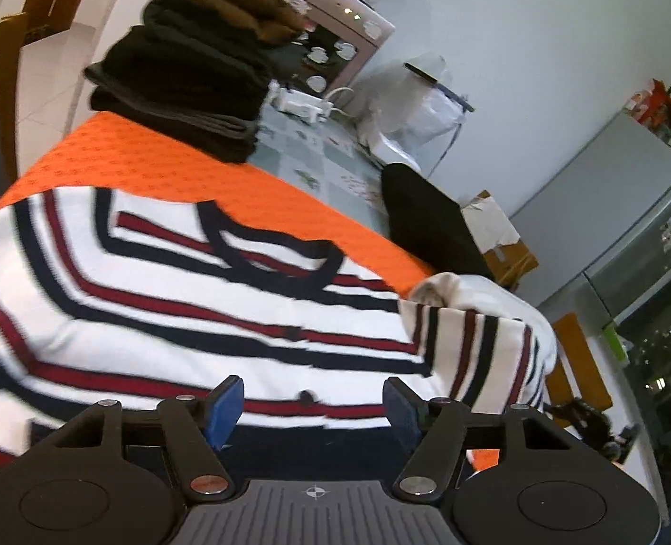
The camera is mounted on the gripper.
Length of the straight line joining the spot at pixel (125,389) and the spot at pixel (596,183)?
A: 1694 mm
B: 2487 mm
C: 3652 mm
A
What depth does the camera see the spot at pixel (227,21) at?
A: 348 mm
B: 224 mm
A
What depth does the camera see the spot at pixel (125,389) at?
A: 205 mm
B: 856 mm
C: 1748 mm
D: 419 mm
A
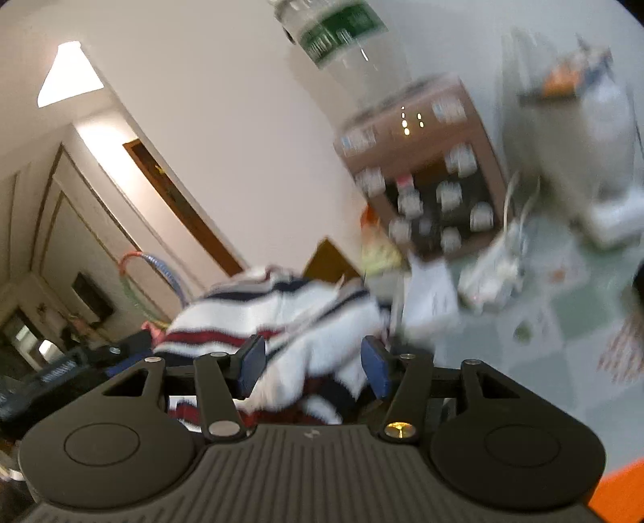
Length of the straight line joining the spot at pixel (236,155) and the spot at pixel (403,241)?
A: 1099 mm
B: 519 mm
B
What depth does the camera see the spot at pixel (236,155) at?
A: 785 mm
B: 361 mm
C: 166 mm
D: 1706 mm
A
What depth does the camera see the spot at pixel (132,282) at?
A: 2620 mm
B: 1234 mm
A
